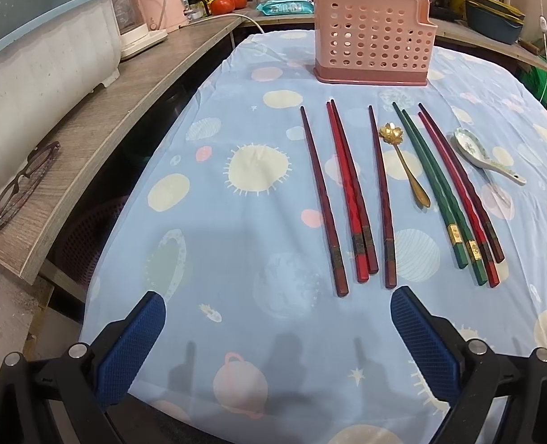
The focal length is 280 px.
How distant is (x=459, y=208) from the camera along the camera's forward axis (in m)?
0.210

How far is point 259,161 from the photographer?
0.886 feet

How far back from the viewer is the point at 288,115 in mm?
315

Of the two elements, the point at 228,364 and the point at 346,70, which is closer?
the point at 228,364

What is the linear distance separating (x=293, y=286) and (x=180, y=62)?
1.279 feet

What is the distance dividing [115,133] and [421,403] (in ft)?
1.236

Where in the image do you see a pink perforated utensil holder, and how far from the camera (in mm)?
(374, 42), 301 mm

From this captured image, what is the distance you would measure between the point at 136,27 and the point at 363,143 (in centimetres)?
59.4

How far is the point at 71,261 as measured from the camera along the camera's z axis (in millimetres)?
436

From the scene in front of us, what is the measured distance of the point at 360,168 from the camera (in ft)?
0.834

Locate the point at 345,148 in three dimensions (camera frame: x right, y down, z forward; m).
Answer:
(0.073, -0.074, 0.268)

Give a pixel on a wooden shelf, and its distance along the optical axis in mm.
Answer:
[114,116], 291 mm

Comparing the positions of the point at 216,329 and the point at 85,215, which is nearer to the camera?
the point at 216,329

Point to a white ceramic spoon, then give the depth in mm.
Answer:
(486, 157), 240 mm

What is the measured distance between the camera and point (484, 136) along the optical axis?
0.270m

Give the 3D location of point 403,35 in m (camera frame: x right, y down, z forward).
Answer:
(0.182, -0.258, 0.287)

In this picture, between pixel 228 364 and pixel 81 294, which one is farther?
pixel 81 294

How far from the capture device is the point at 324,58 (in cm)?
33.3

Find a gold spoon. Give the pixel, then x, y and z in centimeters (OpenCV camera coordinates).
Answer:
(405, 163), at (13.5, -5.8, 25.4)

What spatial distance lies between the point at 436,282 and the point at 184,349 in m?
0.189

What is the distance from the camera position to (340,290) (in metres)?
0.183

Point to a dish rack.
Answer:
(6, 94)
